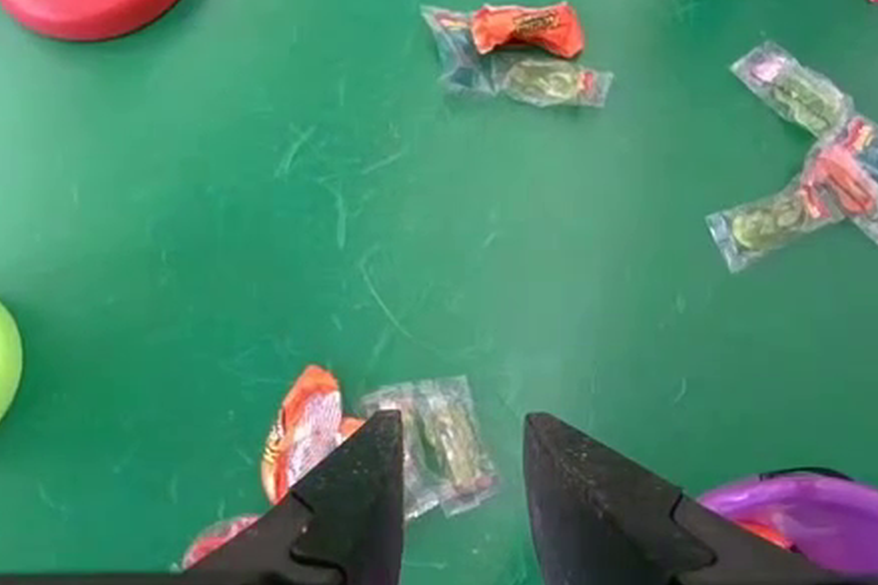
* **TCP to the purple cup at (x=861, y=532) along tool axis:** 109 mm
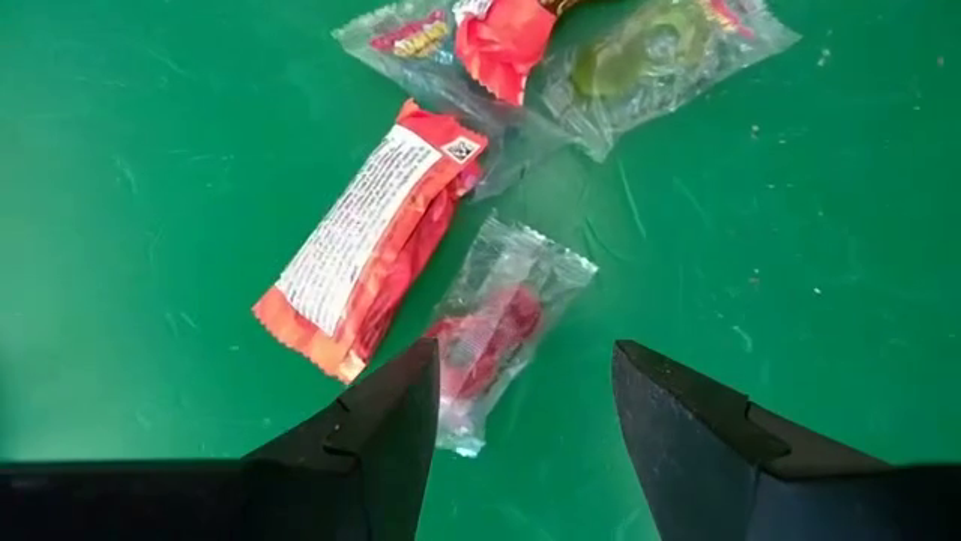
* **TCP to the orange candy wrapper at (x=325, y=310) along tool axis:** 41 mm
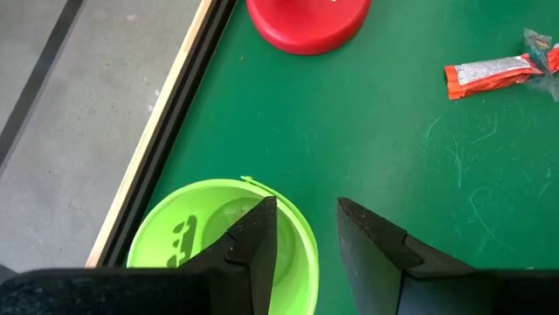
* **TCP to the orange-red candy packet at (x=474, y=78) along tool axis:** 229 mm
